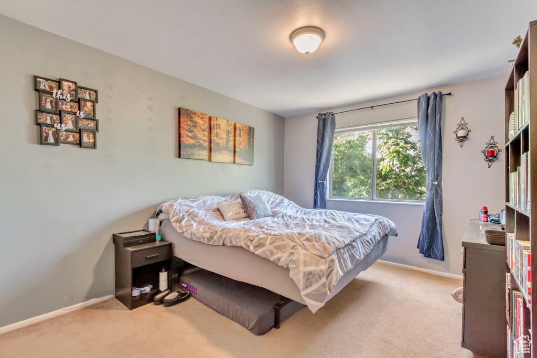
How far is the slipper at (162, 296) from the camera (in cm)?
237.3
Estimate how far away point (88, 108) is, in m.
2.31
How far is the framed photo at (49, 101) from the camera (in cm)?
209.6
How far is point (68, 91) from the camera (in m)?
2.20
